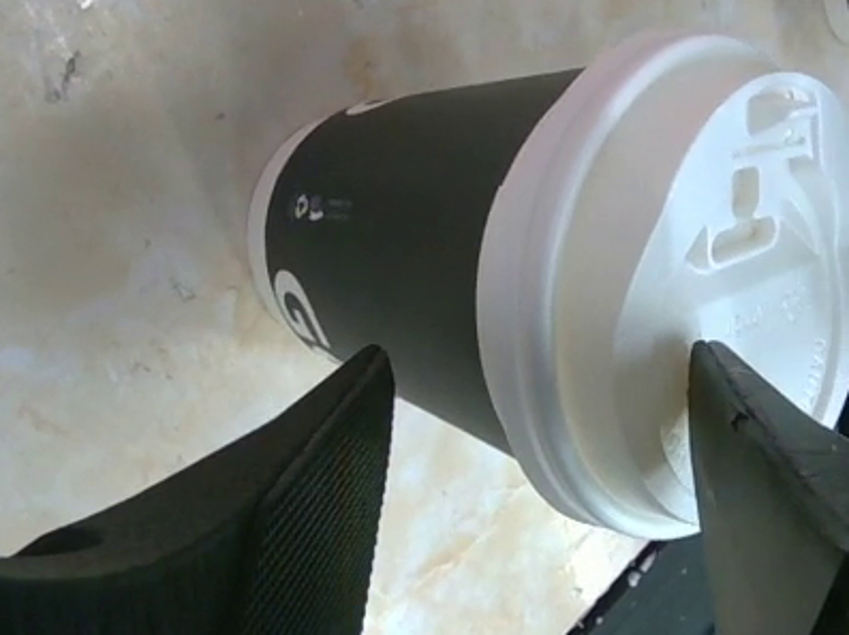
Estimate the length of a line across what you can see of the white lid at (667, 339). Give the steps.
Real span ≈ 8.0 cm
Endpoints: (652, 534), (691, 38)
Span in the image = √((691 − 652)² + (534 − 38)²) = 498 px
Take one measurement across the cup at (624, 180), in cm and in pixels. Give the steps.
Real span ≈ 7.9 cm
Endpoints: (461, 429), (719, 36)
Span in the image = √((719 − 461)² + (429 − 36)²) = 470 px
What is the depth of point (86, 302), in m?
0.193
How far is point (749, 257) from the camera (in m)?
0.150
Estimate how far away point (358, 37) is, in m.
0.236
